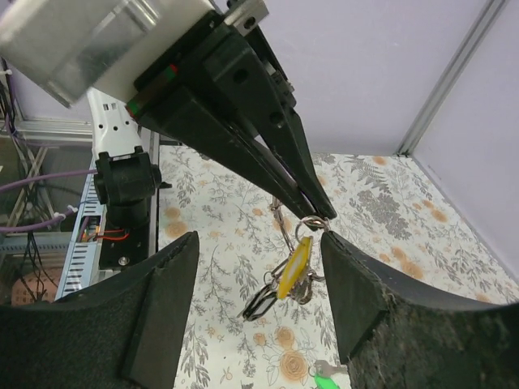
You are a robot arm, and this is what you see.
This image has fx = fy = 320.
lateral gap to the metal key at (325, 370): 9 cm to the right.
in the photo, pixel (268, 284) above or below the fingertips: Below.
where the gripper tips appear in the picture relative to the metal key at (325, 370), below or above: Above.
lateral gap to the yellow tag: 2 cm to the right.
